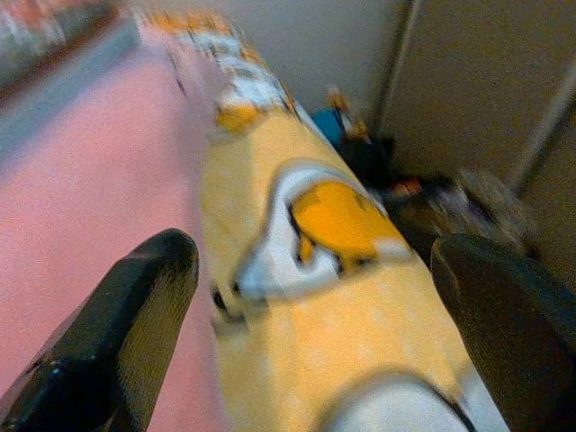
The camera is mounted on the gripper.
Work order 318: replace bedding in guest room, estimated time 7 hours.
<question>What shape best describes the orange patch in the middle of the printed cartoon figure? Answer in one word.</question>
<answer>Oval</answer>
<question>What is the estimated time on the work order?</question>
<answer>The estimated time is 7 hours.</answer>
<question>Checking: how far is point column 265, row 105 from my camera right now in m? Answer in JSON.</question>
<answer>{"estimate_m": 0.532}</answer>
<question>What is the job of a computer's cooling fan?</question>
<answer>It moves air to carry heat away from the computer's components.</answer>
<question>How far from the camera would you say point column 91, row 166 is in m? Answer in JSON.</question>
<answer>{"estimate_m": 0.169}</answer>
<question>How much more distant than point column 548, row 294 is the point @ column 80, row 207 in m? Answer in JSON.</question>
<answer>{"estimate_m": 0.088}</answer>
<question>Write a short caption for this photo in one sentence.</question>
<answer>A blurry view along a bed with pink and yellow cartoon-print fabric, seen between two dark gripper fingers.</answer>
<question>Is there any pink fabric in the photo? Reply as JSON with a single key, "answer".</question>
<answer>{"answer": "yes"}</answer>
